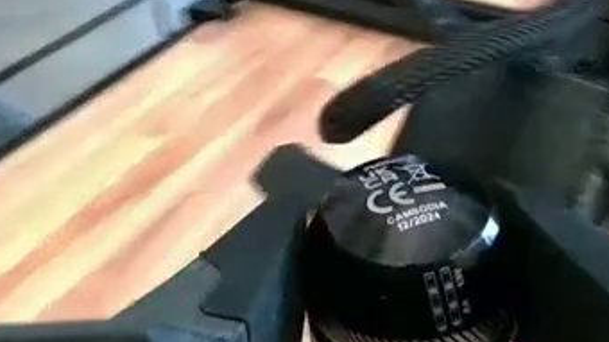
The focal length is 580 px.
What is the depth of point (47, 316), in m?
0.29
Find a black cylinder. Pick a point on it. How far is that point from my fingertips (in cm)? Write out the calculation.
Where the fingertips would meet: at (419, 211), depth ≈ 10.9 cm
Black cylinder: at (402, 274), depth ≈ 8.1 cm
Ahead = object depth − fingertip depth = 8.1 − 10.9 = -2.8 cm
Right of the fingertips ≈ -0.5 cm
Down from the fingertips ≈ 0.4 cm
Total distance = √(ahead² + right² + down²) = √((-2.8)² + (-0.5)² + 0.4²) = 2.9 cm
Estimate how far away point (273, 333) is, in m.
0.07
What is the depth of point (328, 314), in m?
0.09
